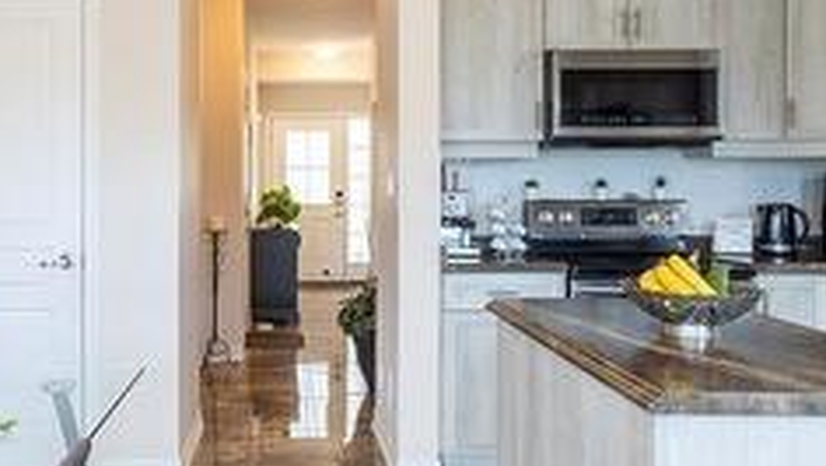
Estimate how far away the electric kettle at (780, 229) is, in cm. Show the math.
Endpoints: (780, 201), (780, 257)
Physical span ≈ 25.6 cm
Span in the image = 257 - 201 = 56 px
Focal length ≈ 980 px
Distance from the camera = focal length · physical span / span in the image = 980 · 25.6 / 56 = 448.0 cm
